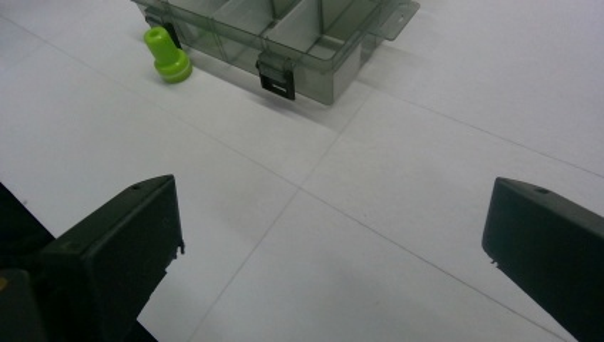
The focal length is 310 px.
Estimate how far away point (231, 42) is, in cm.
21.6
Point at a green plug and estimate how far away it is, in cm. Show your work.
Position in the image: (173, 63)
Edge pixels: (154, 64), (175, 48)
Size in pixels = √((175 - 154)² + (64 - 48)²) = 26 px
True size ≈ 2.1 cm
Depth = focal length · true size / size in pixels = 310 · 2.1 / 26 = 25.0 cm
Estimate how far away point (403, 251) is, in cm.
16.4
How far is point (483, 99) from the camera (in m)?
0.205
